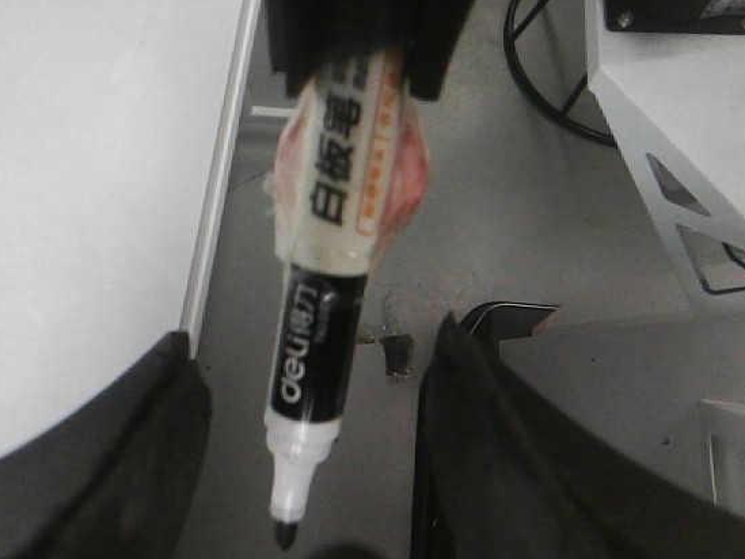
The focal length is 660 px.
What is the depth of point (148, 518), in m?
0.092
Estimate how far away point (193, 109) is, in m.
0.464
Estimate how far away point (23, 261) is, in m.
0.349
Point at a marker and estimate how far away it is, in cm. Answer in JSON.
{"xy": [327, 229], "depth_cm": 11.6}
